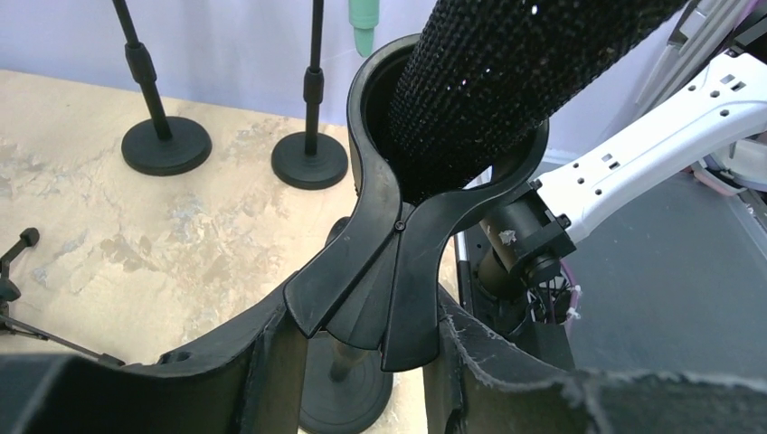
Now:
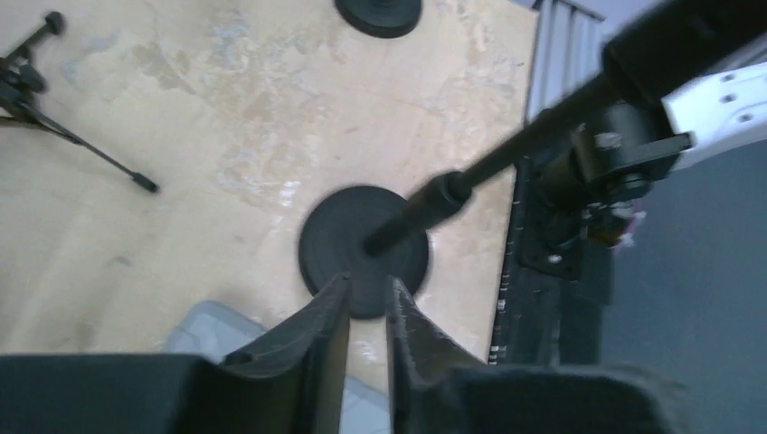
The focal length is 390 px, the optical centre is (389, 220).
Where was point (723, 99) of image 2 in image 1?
[578, 182]
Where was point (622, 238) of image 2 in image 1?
[568, 313]
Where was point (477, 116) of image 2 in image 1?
hidden
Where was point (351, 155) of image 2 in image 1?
hidden
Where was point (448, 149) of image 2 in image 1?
hidden
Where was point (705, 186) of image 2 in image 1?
[626, 250]
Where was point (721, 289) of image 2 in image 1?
[673, 339]
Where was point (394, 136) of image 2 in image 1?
hidden
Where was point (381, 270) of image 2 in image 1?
[348, 397]
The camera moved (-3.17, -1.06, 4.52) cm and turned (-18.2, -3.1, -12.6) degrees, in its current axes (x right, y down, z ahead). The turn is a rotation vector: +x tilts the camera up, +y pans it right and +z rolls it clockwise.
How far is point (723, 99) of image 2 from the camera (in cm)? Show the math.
Match in image 1: (578, 182)
Lens distortion: small
Corrected for the turn = (578, 182) rotated by (18.2, 3.1, 12.6) degrees = (638, 97)
Shift in x = 638 - 723 = -85 px
Pixels from centre = 638 - 389 = 249 px
Depth = (focal length · move right - pixels from centre · move ahead) / shift = (390 · (-3.17) - 249 · 4.52) / (-85) = (-1236.3 - 1125.48) / (-85) = -2361.78 / (-85) = 27.8 cm
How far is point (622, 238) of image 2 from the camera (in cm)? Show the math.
Match in image 1: (568, 313)
Lens distortion: small
Corrected for the turn = (568, 313) rotated by (18.2, 3.1, 12.6) degrees = (575, 227)
Shift in x = 575 - 622 = -47 px
Pixels from centre = 575 - 389 = 186 px
Depth = (focal length · move right - pixels from centre · move ahead) / shift = (390 · (-3.17) - 186 · 4.52) / (-47) = (-1236.3 - 840.72) / (-47) = -2077.02 / (-47) = 44.2 cm
